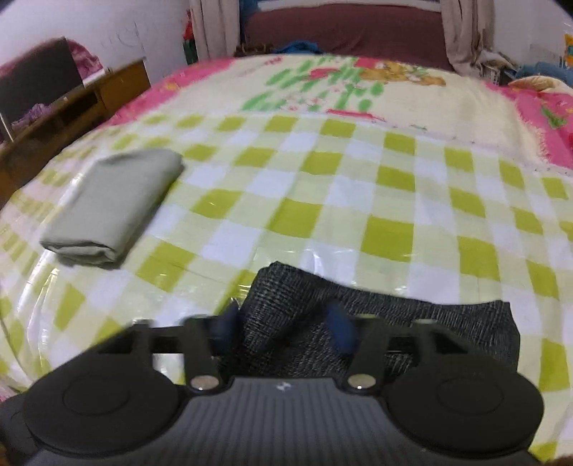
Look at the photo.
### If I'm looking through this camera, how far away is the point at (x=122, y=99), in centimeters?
It's about 113.7 cm away.

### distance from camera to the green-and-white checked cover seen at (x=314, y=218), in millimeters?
I'd estimate 298 mm.

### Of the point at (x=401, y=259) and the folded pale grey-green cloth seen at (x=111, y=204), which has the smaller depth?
The point at (x=401, y=259) is in front.

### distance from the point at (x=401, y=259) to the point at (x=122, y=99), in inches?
Roughly 62.3 in in a straight line.

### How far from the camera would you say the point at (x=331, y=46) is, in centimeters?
Close to 149.3 cm.

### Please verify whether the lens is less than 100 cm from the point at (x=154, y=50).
no

